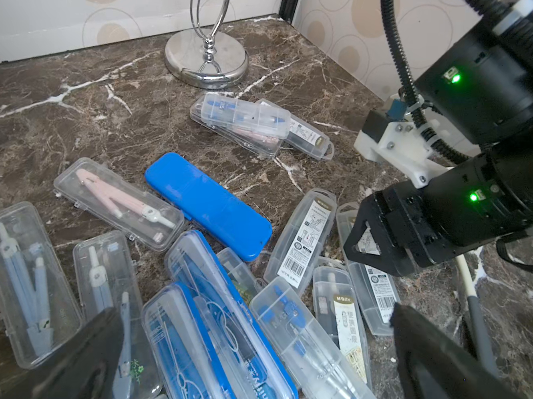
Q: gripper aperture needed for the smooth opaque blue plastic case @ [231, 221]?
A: 4.8cm
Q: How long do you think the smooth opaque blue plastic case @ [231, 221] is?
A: 15.6cm
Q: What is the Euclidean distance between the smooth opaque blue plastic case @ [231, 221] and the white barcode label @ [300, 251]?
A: 8.1cm
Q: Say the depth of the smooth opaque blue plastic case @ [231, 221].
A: 29.6cm
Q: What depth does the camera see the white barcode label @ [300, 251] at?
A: 29.1cm
